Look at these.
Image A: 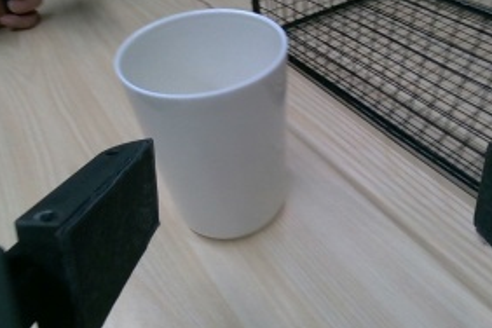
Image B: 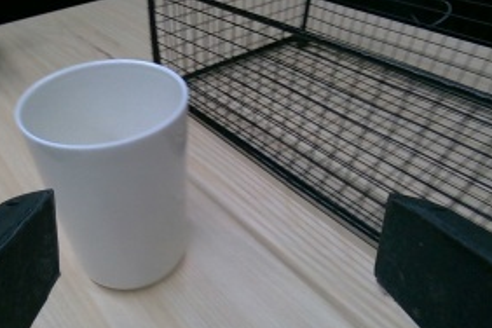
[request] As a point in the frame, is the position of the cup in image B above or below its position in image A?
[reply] below
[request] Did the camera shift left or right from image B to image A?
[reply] left
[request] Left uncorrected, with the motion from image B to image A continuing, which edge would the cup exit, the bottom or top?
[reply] top
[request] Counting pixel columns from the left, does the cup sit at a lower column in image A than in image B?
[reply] no
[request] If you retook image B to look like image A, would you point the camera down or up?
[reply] down
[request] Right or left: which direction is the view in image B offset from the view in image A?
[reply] right
